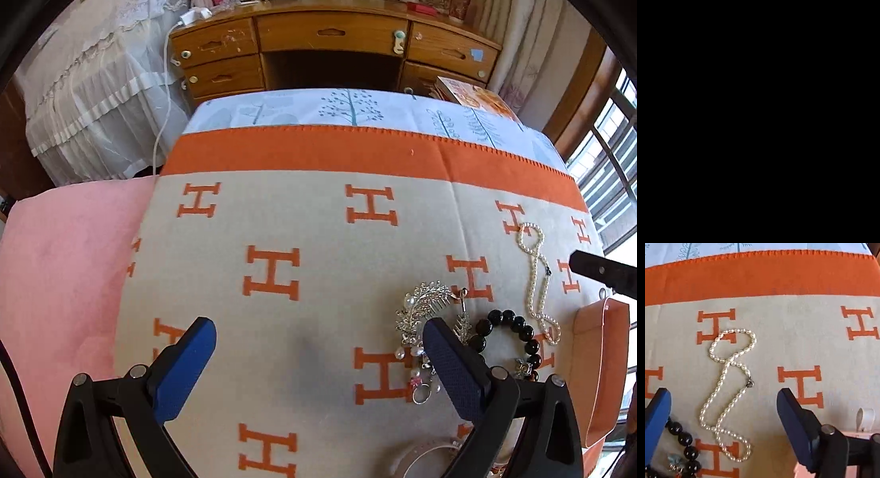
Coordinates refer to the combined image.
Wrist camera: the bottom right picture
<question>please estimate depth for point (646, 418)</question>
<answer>80 millimetres</answer>
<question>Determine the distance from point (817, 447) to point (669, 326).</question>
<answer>212 millimetres</answer>
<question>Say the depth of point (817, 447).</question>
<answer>78 millimetres</answer>
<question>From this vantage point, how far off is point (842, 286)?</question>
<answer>224 millimetres</answer>
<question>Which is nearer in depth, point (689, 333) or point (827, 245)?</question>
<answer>Point (689, 333)</answer>
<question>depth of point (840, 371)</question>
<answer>197 millimetres</answer>
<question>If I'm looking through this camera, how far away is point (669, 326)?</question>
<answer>214 millimetres</answer>
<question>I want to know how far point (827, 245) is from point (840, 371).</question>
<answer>191 millimetres</answer>
